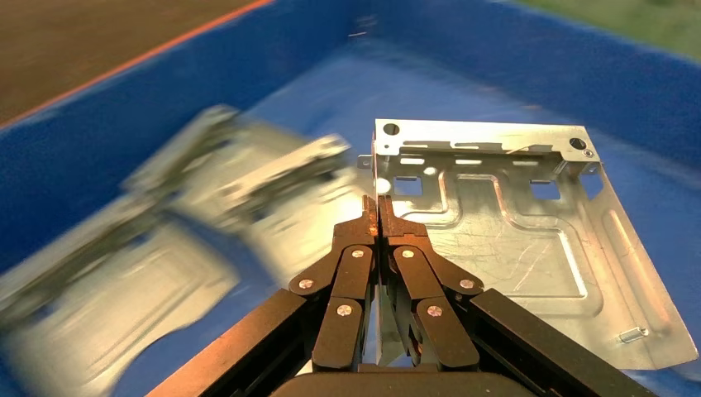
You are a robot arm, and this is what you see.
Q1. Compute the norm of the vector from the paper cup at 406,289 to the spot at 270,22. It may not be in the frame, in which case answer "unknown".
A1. unknown

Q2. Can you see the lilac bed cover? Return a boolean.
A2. False

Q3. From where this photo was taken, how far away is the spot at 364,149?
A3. It's about 30.9 centimeters away.

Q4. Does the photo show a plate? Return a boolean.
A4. True

